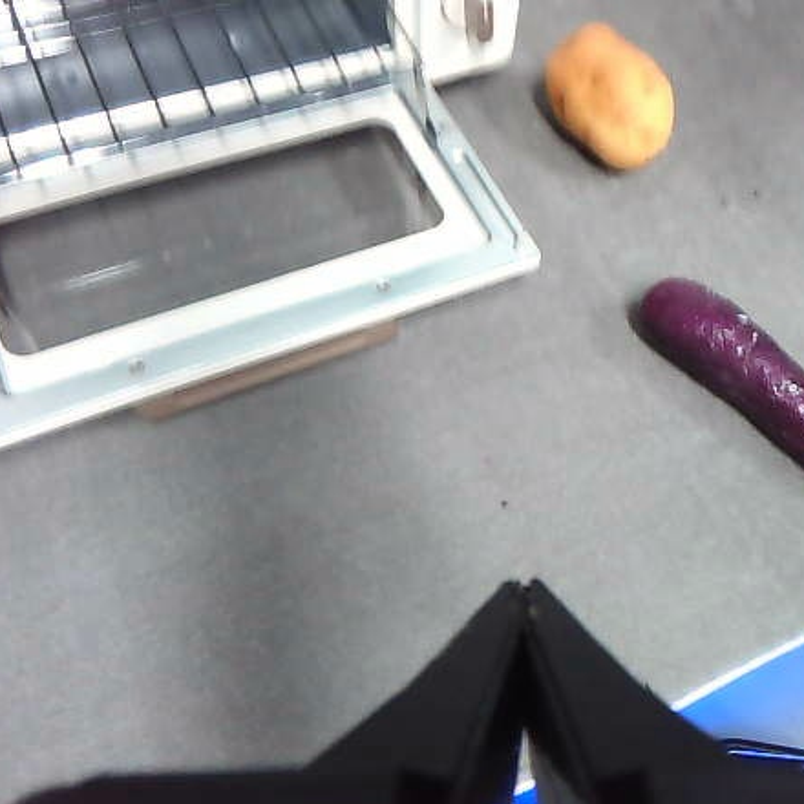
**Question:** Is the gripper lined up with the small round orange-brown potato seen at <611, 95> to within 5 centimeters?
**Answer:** No

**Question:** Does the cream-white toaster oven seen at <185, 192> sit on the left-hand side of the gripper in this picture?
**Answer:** Yes

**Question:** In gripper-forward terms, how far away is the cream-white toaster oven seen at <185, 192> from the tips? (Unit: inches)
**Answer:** 15.5 inches

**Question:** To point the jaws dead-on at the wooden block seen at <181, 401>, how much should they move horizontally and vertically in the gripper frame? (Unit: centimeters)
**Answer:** Left 17.2 centimeters, down 5.7 centimeters

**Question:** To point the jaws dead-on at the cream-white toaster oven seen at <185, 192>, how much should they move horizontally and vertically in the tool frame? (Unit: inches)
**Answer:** Left 7.7 inches, up 1.4 inches

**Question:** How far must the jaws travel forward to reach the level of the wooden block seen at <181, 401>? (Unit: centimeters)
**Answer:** 29.4 centimeters

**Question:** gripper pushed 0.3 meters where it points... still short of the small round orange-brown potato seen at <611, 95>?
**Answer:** Yes

